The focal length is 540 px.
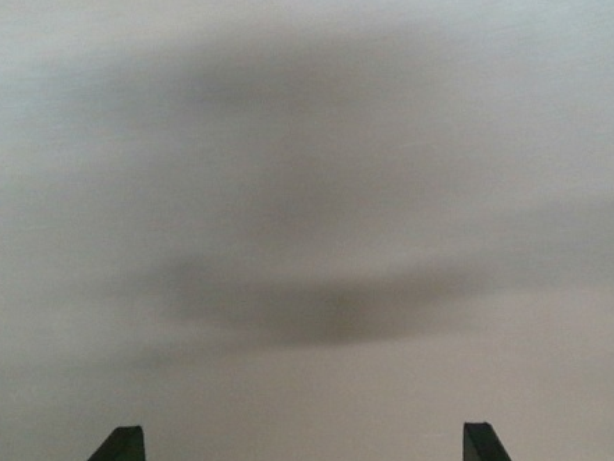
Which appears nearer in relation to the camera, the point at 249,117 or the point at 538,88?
the point at 538,88

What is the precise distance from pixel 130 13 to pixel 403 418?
225 millimetres

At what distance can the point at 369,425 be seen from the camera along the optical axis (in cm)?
27.6

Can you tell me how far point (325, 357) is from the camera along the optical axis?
0.870 ft

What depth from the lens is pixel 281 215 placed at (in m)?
0.242

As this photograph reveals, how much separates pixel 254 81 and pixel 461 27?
8.4 centimetres

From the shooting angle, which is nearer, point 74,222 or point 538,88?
point 538,88

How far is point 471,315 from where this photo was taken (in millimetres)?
243

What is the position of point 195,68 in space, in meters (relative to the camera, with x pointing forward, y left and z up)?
(0.225, 0.045, 0.066)

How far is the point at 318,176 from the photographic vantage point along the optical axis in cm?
23.2

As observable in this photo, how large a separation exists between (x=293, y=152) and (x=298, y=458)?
0.170 meters

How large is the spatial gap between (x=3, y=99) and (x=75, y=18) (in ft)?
0.171

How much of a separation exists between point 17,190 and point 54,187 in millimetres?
20

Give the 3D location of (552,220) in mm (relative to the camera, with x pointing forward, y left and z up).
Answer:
(220, -103, 4)

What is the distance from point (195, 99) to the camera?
0.752 feet

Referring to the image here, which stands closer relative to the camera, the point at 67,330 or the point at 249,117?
the point at 249,117

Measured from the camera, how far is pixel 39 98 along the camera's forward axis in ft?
0.793

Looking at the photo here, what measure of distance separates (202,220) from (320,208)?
0.182ft

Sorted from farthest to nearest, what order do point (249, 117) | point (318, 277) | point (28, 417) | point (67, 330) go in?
point (28, 417), point (67, 330), point (318, 277), point (249, 117)

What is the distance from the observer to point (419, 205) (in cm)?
22.9

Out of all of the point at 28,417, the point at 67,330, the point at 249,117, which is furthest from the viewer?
the point at 28,417

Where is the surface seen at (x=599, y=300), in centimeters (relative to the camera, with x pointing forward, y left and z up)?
(22.9, -12.9, -3.1)

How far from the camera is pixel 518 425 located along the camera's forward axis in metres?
0.260
